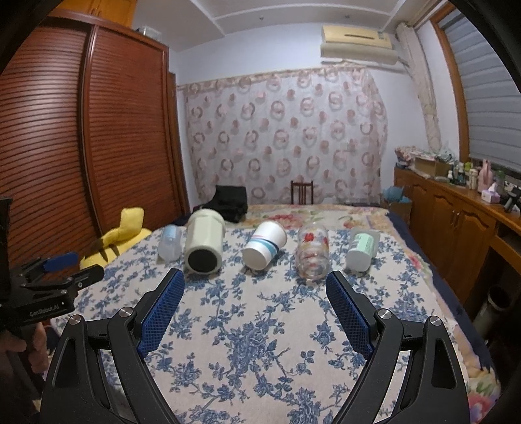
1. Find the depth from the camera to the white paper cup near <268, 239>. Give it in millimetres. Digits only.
363
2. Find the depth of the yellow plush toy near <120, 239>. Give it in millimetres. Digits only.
680
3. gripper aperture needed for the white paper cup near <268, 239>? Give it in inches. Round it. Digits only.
2
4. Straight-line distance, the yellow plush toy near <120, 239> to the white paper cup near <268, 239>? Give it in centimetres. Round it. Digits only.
66
